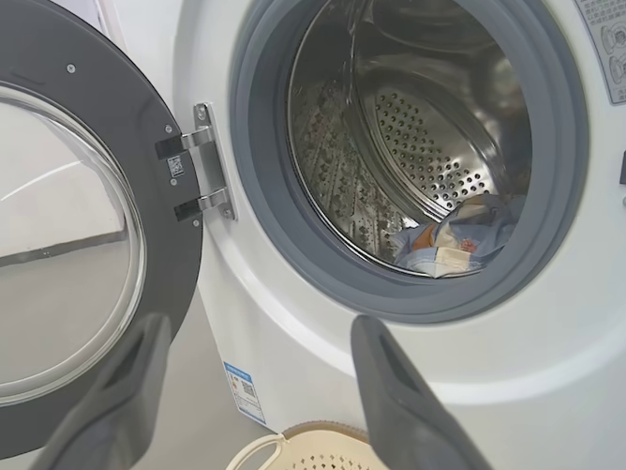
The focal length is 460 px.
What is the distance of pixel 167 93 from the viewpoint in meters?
0.526

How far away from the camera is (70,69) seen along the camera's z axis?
0.424 meters

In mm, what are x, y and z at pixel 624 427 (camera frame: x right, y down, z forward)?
(230, 143, 355)

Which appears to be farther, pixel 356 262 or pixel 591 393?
pixel 356 262

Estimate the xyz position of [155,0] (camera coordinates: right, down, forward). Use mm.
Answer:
(-164, -242, 486)

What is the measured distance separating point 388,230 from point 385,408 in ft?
2.215

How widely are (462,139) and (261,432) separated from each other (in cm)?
56.5

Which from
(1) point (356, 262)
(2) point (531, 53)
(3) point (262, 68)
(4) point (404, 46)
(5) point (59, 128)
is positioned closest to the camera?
(2) point (531, 53)

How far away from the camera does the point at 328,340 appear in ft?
1.807

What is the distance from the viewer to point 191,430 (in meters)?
0.774

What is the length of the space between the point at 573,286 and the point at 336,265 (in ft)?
0.795

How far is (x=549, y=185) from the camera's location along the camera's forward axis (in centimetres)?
34.2

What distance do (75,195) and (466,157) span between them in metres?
0.567

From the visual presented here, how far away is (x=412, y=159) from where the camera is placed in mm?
819

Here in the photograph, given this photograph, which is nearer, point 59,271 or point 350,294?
point 59,271

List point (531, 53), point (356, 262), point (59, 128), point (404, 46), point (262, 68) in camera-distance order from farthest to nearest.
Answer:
1. point (404, 46)
2. point (356, 262)
3. point (262, 68)
4. point (59, 128)
5. point (531, 53)

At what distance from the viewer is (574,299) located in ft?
1.191

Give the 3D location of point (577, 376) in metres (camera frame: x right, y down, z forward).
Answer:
(0.198, 0.107, 0.364)

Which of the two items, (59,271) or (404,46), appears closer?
(59,271)

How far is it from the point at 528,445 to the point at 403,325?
150mm

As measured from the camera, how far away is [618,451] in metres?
0.365

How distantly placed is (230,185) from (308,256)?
129 millimetres

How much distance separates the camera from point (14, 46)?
15.37 inches
